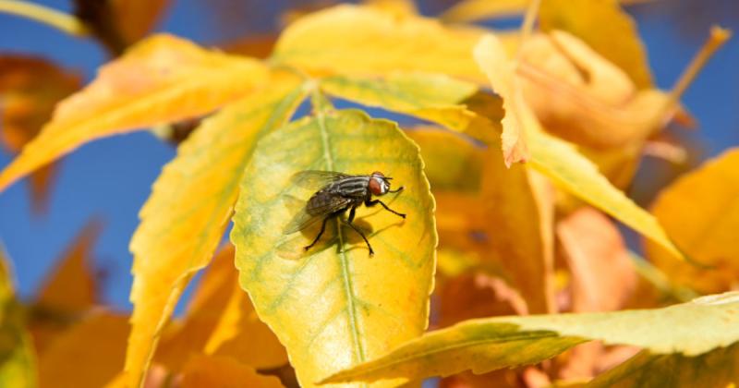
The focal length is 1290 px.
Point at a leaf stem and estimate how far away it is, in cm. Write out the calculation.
Position in the image: (695, 68)
Opposite edges: (657, 123), (723, 28)
Size in the image = √((723 − 657)² + (123 − 28)²) = 116 px
True size ≈ 1.4 cm
Distance from the camera = focal length × true size / size in the image = 1290 × 1.4 / 116 = 15.6 cm
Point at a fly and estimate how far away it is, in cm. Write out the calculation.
Position in the image: (338, 199)
Opposite edges: (284, 227), (401, 186)
Size in the image = √((401 − 284)² + (227 − 186)²) = 124 px
True size ≈ 1.3 cm
Distance from the camera = focal length × true size / size in the image = 1290 × 1.3 / 124 = 13.5 cm
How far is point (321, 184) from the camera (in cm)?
13.3
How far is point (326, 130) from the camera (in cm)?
13.4
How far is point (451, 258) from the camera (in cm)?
17.8
